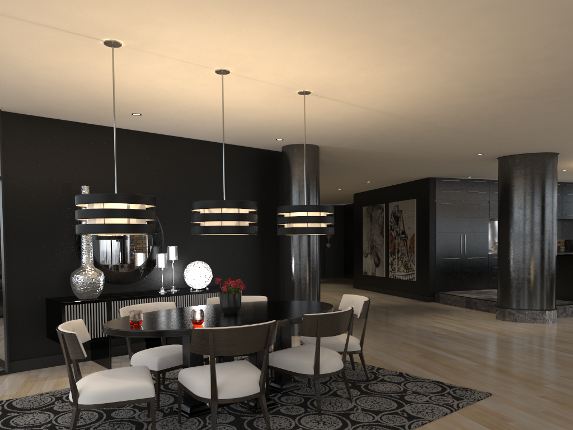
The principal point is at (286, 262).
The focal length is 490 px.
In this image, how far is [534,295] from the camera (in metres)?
7.98

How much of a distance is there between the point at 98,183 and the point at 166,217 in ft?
3.06

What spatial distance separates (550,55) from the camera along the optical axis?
372cm

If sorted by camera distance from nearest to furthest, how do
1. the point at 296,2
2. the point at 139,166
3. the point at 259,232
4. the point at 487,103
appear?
the point at 296,2
the point at 487,103
the point at 139,166
the point at 259,232

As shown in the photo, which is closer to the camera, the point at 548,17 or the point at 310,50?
the point at 548,17

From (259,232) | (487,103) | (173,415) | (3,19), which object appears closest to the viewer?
(3,19)

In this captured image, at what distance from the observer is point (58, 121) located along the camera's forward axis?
5457mm

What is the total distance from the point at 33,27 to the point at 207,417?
9.63ft

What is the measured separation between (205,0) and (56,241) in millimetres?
3599

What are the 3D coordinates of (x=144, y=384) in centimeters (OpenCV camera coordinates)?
(-93, 80, 324)

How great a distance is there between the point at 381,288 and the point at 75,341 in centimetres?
1048

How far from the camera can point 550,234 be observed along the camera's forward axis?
26.0ft

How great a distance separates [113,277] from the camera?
19.3ft

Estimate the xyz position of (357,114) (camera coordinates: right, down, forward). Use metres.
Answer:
(0.78, -1.61, 5.40)

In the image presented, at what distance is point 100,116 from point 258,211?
2.63 meters

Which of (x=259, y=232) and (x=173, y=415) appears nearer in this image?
(x=173, y=415)

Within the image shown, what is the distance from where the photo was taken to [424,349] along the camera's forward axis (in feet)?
20.1

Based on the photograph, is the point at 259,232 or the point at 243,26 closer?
the point at 243,26

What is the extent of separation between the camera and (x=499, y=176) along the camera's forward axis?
8.30m

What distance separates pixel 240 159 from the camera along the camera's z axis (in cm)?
706

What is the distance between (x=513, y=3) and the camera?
2.90 m

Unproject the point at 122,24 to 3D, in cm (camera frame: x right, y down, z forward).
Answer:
(-104, -151, 313)

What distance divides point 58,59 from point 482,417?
4.19 m
